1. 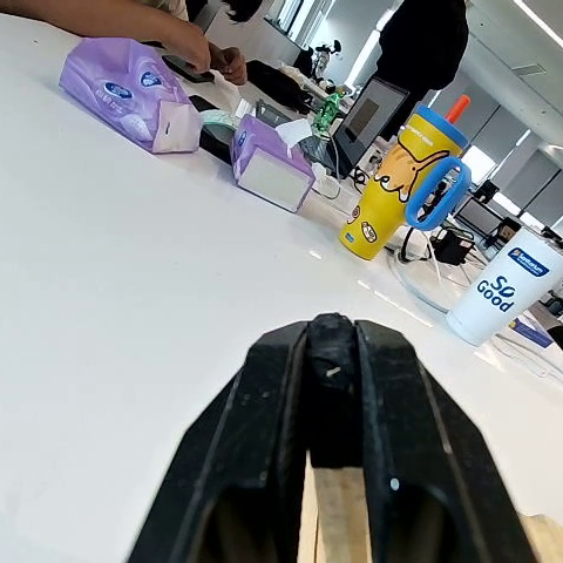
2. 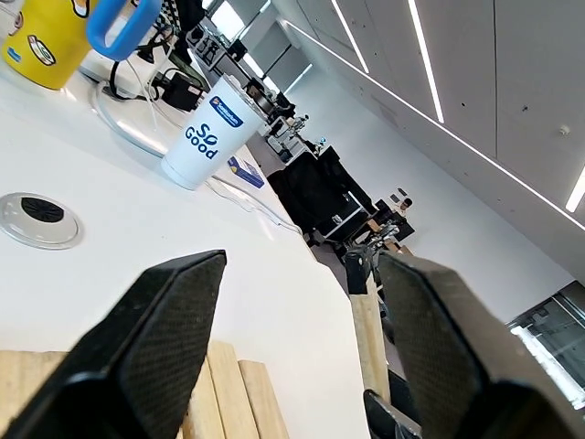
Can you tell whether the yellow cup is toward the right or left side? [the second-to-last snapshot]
right
